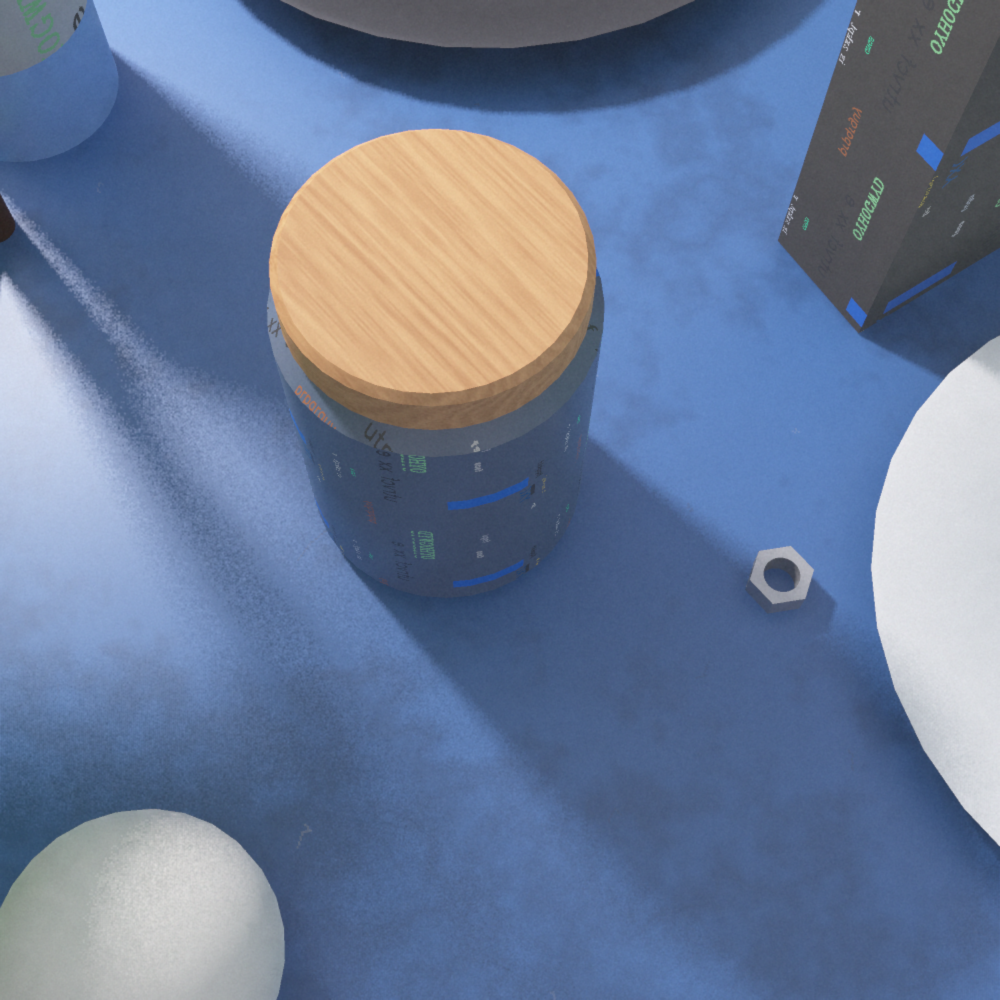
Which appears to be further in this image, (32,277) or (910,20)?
(32,277)

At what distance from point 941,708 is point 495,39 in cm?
25.0

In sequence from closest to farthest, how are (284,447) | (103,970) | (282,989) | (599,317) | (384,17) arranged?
(103,970) → (599,317) → (282,989) → (284,447) → (384,17)

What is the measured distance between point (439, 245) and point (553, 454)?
59mm

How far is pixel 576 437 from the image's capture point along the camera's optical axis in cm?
33.9

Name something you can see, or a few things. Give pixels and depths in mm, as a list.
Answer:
- nut [787, 564]: 394 mm

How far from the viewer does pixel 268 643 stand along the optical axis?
15.31 inches

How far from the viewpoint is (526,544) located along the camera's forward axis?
37.1cm

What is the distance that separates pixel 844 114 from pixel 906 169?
0.025 metres

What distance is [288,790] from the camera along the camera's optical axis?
1.221 ft

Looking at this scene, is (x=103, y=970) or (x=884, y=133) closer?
(x=103, y=970)

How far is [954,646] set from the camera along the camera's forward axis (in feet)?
1.239

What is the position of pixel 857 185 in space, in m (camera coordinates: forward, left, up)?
(0.389, -0.100, 0.088)

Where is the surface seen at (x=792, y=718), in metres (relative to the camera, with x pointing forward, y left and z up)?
(0.381, -0.080, -0.060)

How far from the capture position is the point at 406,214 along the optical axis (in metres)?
0.306

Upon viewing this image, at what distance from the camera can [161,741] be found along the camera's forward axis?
37.7cm

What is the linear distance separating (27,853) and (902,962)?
0.229 meters

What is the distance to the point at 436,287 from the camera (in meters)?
0.299
